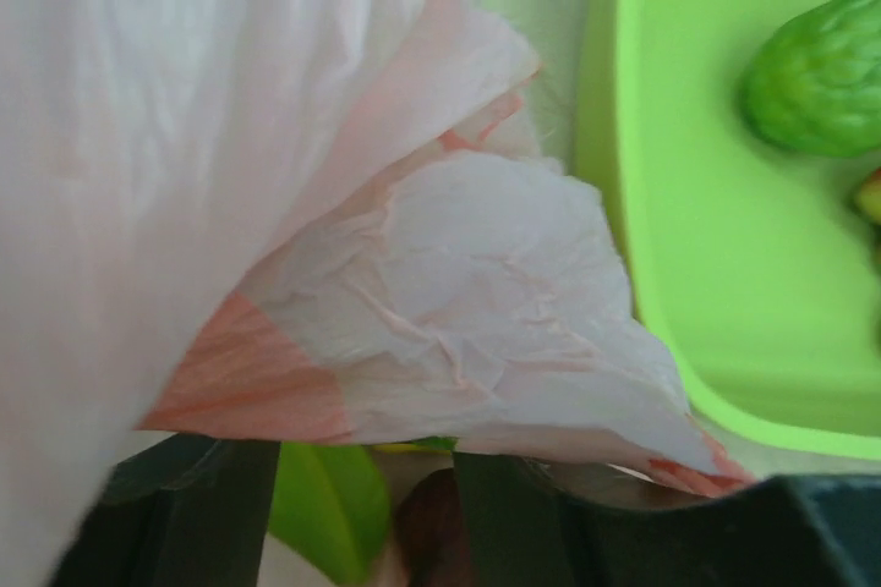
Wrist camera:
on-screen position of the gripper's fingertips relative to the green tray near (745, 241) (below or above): Below.
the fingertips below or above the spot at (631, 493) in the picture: Above.
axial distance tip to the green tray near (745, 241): 5 in.
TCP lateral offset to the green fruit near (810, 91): Right: 8 in.
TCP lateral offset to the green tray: Right: 8 in.
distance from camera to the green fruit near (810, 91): 9 in.
